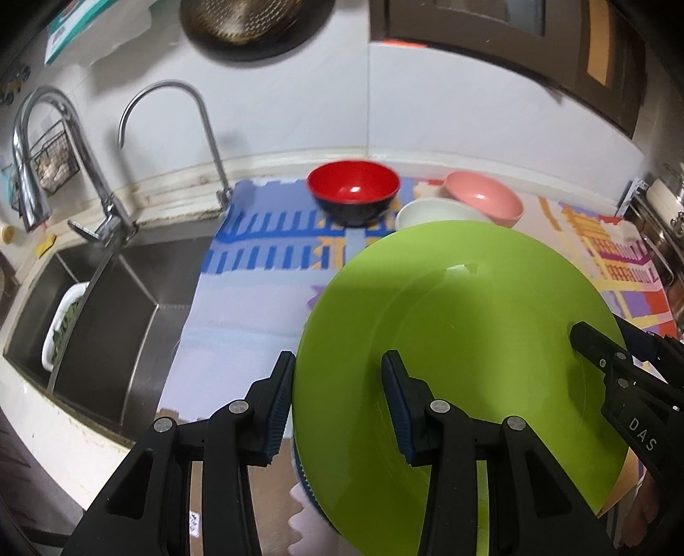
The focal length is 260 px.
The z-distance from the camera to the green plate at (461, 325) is 140 millimeters.
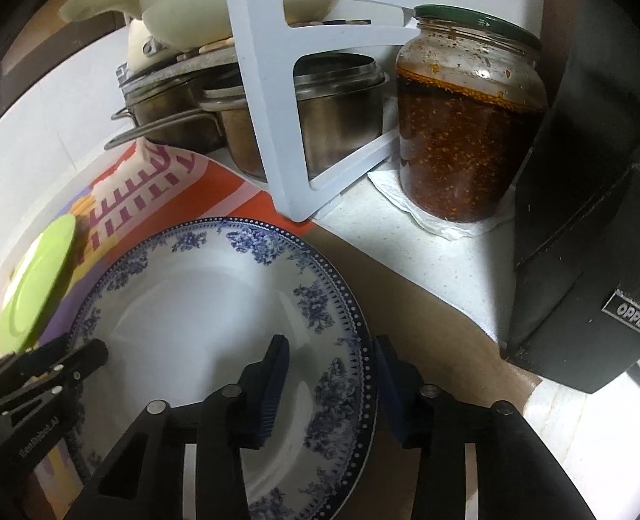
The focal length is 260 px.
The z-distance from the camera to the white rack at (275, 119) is 111 millimeters.
